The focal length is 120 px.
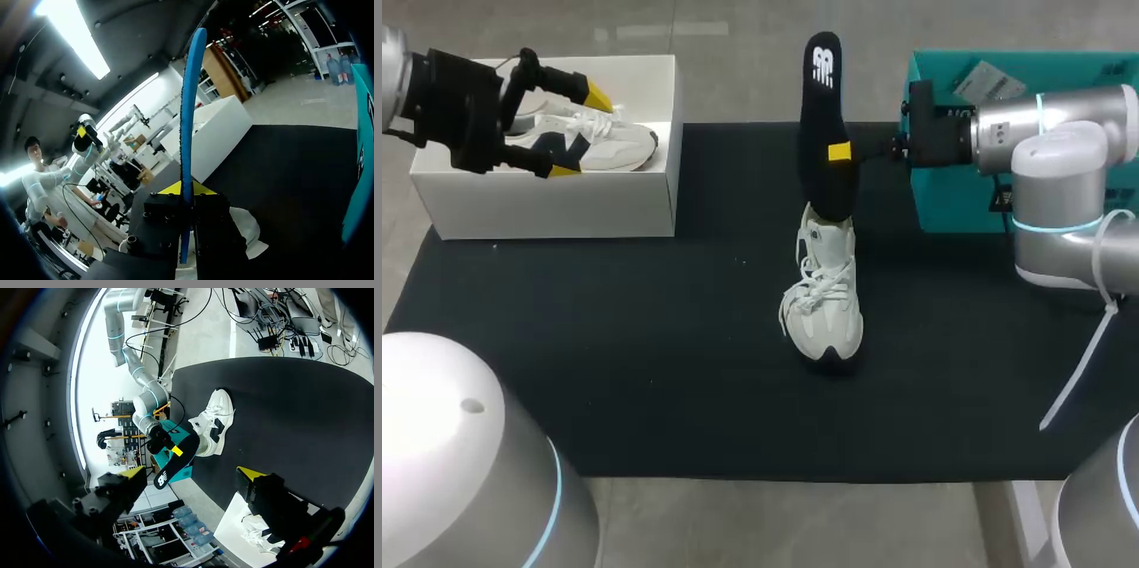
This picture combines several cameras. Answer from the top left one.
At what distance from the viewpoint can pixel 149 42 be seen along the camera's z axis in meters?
3.10

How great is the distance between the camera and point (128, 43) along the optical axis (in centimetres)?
247.9

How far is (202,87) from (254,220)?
5.16 meters

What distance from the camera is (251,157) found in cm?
32.4

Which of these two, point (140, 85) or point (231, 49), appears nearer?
point (231, 49)

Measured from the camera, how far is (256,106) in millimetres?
2289

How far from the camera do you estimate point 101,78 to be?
1.80m

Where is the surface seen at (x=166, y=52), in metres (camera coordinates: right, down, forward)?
(-0.918, -3.616, 4.287)

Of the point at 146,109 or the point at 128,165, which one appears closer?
the point at 128,165

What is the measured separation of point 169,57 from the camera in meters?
4.44

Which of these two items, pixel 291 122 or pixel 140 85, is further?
pixel 140 85

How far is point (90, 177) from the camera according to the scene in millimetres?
3691

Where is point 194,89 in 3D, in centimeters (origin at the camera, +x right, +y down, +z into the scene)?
(0.4, -3.0, 7.5)

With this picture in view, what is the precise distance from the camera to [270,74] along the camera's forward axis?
3042 millimetres

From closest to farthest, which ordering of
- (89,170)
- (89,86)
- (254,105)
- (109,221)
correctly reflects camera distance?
(109,221) → (254,105) → (89,86) → (89,170)

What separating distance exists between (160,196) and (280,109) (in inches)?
89.07

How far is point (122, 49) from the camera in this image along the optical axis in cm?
251.4

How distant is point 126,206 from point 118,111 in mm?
3672

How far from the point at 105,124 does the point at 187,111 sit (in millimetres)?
5081

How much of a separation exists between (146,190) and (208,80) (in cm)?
479.2

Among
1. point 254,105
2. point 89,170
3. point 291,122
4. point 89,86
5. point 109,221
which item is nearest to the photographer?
point 291,122

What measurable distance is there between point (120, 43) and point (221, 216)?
3831 mm

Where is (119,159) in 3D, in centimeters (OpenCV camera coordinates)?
(-256.6, 79.9, 405.8)
